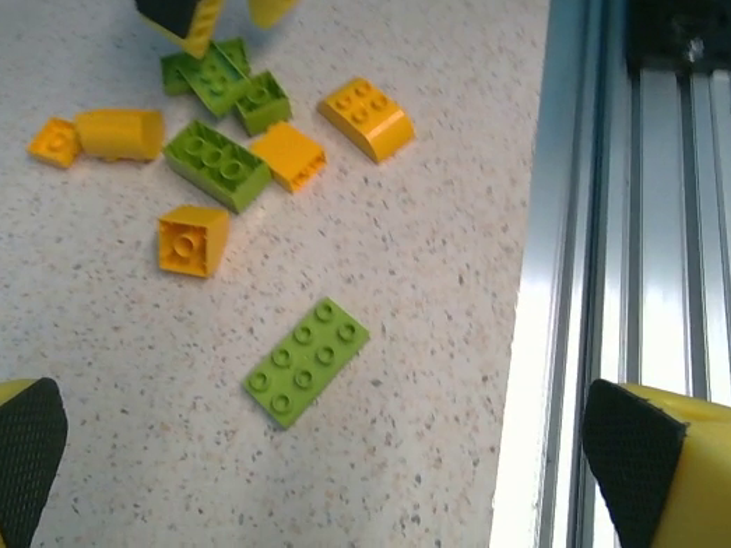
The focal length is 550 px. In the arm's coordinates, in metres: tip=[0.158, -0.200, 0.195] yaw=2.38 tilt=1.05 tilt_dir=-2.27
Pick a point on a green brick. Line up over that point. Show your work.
Green brick: at (326, 339)
Where the gripper would land: (369, 503)
Offset right in the image ≈ -0.018 m
Offset up in the image ≈ 0.075 m
Image right, in the arm's axes = (cos(yaw), sin(yaw)) = (cos(2.38), sin(2.38)) = (-0.724, 0.690)
Image up, in the arm's axes = (-sin(yaw), cos(yaw)) = (-0.690, -0.724)
Move = offset right · image right + offset up · image up = -0.018 · (-0.724, 0.690) + 0.075 · (-0.690, -0.724) = (-0.039, -0.067) m
New position = tip + move = (0.158, -0.200) + (-0.039, -0.067) = (0.119, -0.267) m
Distance to move = √((-0.039)² + (-0.067)²) = 0.078 m
Lined up to begin with (within 0.02 m)? 0.078 ≥ 0.02, so no
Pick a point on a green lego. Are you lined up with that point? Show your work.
Green lego: at (264, 106)
Where the gripper would land: (369, 503)
Offset right in the image ≈ -0.057 m
Offset up in the image ≈ 0.228 m
Image right, in the arm's axes = (cos(yaw), sin(yaw)) = (cos(2.38), sin(2.38)) = (-0.724, 0.690)
Image up, in the arm's axes = (-sin(yaw), cos(yaw)) = (-0.690, -0.724)
Move = offset right · image right + offset up · image up = -0.057 · (-0.724, 0.690) + 0.228 · (-0.690, -0.724) = (-0.116, -0.204) m
New position = tip + move = (0.158, -0.200) + (-0.116, -0.204) = (0.042, -0.404) m
Distance to move = √((-0.116)² + (-0.204)²) = 0.235 m
Lined up (within 0.02 m)? 0.235 ≥ 0.02, so no
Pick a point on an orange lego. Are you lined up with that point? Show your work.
Orange lego: at (358, 108)
Where the gripper would land: (369, 503)
Offset right in the image ≈ 0.004 m
Offset up in the image ≈ 0.222 m
Image right, in the arm's axes = (cos(yaw), sin(yaw)) = (cos(2.38), sin(2.38)) = (-0.724, 0.690)
Image up, in the arm's axes = (-sin(yaw), cos(yaw)) = (-0.690, -0.724)
Move = offset right · image right + offset up · image up = 0.004 · (-0.724, 0.690) + 0.222 · (-0.690, -0.724) = (-0.156, -0.158) m
New position = tip + move = (0.158, -0.200) + (-0.156, -0.158) = (0.002, -0.358) m
Distance to move = √((-0.156)² + (-0.158)²) = 0.222 m
Lined up (within 0.02 m)? 0.222 ≥ 0.02, so no
